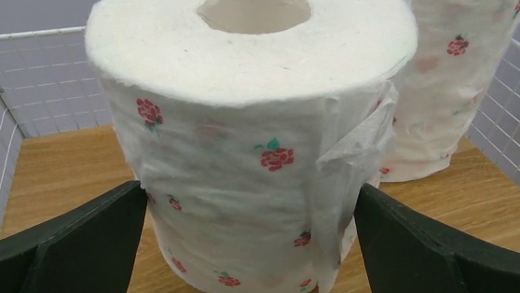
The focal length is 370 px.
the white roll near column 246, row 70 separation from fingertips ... 2.9 inches
